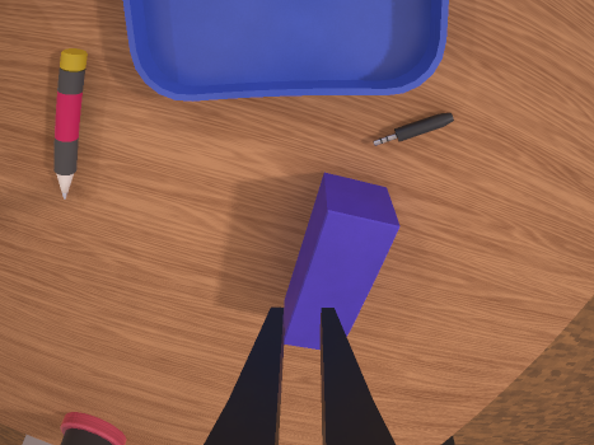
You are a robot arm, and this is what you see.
(1) need to line the fingers up with the marker, which way, left or right? Use a full sentence.
Solution: Relative to the gripper, the marker is on the left.
(2) need to line the fingers up with the block at column 338, row 256, which way, left or right? Use a full sentence.
Solution: Relative to the gripper, the block at column 338, row 256 is on the right.
(3) need to line the fingers up with the plug, which way, left or right? Use a full sentence.
Solution: Relative to the gripper, the plug is on the right.
(4) need to line the fingers up with the spot at pixel column 165, row 191, which way, left or right? Use a full sentence.
Solution: Relative to the gripper, the spot at pixel column 165, row 191 is on the left.
(5) need to line the fingers up with the spot at pixel column 131, row 187, which way, left or right? Use a full sentence.
Solution: Relative to the gripper, the spot at pixel column 131, row 187 is on the left.
(6) The block at column 338, row 256: still ahead of the fingertips after they advance 5 centimetres in the direction they face? True or false?
Solution: true
